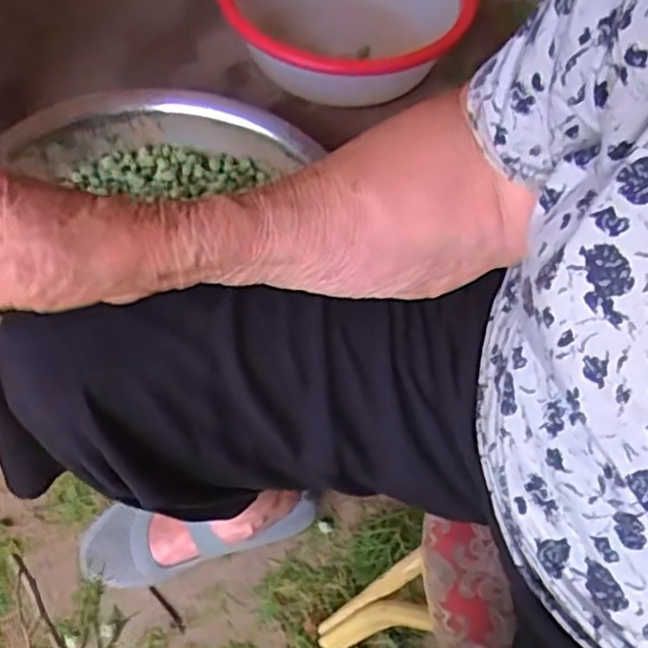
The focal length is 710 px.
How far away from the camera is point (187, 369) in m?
0.38

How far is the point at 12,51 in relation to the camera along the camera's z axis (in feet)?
4.13

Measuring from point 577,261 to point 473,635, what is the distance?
0.27 metres

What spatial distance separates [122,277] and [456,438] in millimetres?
215

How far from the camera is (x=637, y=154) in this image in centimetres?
24.0

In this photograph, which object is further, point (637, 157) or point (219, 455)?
point (219, 455)

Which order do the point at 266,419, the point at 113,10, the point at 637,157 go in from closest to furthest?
1. the point at 637,157
2. the point at 266,419
3. the point at 113,10

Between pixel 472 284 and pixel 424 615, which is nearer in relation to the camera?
pixel 472 284

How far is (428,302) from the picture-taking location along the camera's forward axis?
0.40 m

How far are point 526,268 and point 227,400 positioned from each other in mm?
178

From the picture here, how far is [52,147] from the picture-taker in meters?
0.83

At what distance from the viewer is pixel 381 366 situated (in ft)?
1.34

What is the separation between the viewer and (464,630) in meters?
0.44

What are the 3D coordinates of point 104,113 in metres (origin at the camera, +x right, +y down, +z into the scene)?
(-0.259, -0.247, 0.841)

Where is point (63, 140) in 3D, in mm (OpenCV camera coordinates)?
(-304, -214, 832)

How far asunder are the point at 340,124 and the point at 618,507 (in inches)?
35.96

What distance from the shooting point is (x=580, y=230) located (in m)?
0.26

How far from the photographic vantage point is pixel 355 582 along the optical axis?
715 millimetres

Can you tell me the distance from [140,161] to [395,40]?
48.7 centimetres

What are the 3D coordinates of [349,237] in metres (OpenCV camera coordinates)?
(0.012, -0.043, 0.354)

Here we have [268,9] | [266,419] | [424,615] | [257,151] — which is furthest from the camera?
[268,9]
